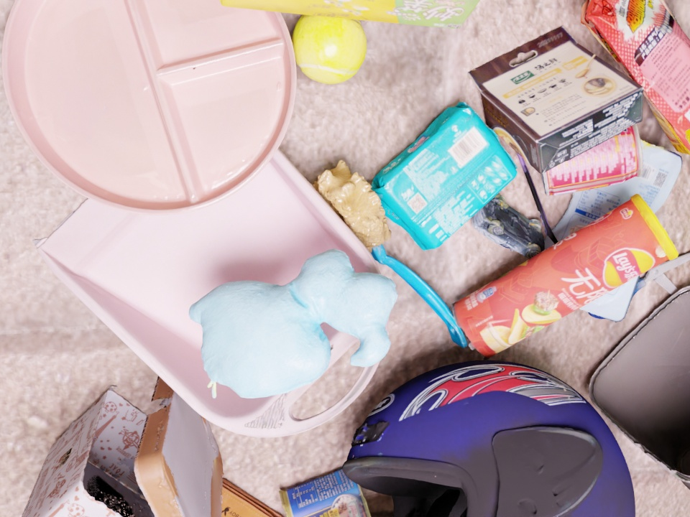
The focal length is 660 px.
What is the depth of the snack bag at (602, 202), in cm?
70.8
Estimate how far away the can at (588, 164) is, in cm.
65.4
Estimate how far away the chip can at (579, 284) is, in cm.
65.7
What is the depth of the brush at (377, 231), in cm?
65.0
